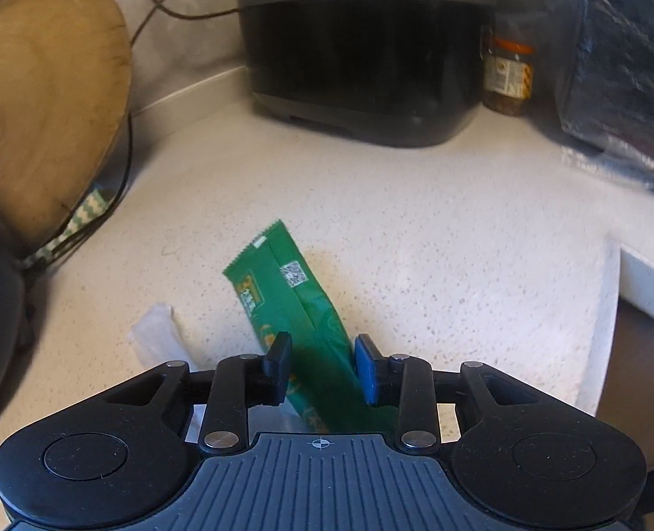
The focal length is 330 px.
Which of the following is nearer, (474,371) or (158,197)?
(474,371)

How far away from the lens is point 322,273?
236 mm

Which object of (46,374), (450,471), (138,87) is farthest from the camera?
(138,87)

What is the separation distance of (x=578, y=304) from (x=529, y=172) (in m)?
0.174

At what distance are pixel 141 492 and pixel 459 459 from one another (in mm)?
60

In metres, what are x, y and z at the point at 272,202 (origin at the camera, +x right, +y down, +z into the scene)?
(-0.049, -0.056, 0.293)

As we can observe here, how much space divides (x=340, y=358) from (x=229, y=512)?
0.339ft

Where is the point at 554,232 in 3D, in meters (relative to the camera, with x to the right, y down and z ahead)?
(0.202, -0.029, 0.246)

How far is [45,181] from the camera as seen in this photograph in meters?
0.246

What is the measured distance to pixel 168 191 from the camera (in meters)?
0.331

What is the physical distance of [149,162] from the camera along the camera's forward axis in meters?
0.390

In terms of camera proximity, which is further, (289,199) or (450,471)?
(289,199)

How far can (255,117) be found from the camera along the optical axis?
17.32 inches

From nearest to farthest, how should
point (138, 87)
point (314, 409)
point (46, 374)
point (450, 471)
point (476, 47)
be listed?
point (450, 471) < point (314, 409) < point (46, 374) < point (476, 47) < point (138, 87)

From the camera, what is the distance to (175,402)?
7.2 centimetres

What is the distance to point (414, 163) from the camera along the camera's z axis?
323 millimetres

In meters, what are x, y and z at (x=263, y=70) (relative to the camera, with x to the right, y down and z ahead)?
(-0.077, -0.242, 0.360)

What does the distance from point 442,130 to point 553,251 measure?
0.594 ft

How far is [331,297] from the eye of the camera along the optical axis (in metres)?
0.222

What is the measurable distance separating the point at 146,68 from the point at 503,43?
1.694 feet

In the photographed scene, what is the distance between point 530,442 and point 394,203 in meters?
0.245

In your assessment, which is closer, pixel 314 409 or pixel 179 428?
pixel 179 428

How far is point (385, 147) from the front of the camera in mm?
350
